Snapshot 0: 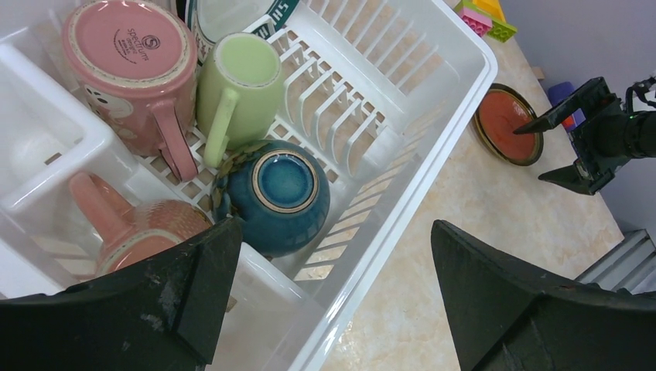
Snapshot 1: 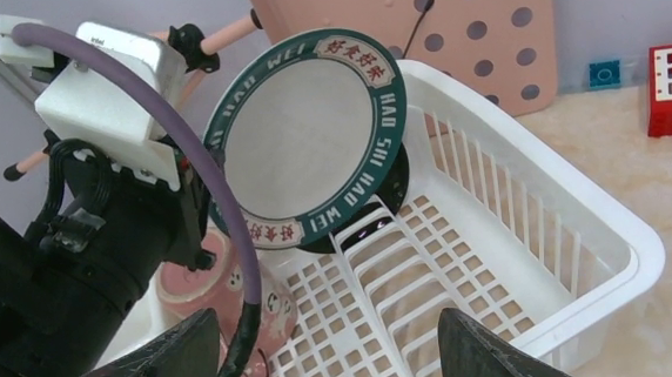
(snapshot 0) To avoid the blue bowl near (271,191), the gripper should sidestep right.
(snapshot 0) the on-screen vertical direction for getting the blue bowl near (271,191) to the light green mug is up
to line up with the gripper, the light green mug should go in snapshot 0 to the right.
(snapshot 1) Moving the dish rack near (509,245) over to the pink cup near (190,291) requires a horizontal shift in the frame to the left.
